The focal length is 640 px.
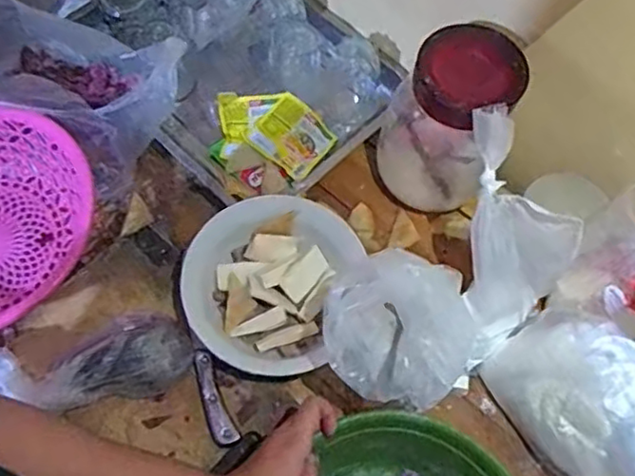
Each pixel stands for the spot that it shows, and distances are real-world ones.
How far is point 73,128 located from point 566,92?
50.4 cm

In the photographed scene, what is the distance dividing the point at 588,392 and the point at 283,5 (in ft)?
1.807

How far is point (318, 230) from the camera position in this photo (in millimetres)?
691

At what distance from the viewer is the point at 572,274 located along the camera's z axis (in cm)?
66.7

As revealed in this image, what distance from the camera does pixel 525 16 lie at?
62.7 centimetres

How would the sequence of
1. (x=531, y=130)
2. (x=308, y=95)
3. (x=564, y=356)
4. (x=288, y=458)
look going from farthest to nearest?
1. (x=308, y=95)
2. (x=531, y=130)
3. (x=564, y=356)
4. (x=288, y=458)

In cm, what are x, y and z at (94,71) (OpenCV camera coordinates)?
(-26.2, -19.5, 73.6)

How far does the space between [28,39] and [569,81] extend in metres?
0.601

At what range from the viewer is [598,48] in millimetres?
583

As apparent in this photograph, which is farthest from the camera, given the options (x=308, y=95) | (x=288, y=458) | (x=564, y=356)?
(x=308, y=95)

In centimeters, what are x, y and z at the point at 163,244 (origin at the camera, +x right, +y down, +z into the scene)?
(-17.8, 0.7, 73.1)

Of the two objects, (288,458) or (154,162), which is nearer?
(288,458)

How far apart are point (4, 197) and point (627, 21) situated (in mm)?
666

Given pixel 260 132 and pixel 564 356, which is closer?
pixel 564 356

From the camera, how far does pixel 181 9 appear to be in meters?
0.810

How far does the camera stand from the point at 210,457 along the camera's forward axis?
623 mm

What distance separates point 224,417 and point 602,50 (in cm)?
48.4

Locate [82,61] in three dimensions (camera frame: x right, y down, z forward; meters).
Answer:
(-0.274, -0.206, 0.729)

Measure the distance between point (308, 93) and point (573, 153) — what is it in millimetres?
338

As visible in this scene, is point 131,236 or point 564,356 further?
point 131,236

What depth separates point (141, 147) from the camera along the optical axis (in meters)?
0.691

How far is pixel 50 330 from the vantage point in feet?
2.143

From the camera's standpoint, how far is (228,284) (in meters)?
0.677
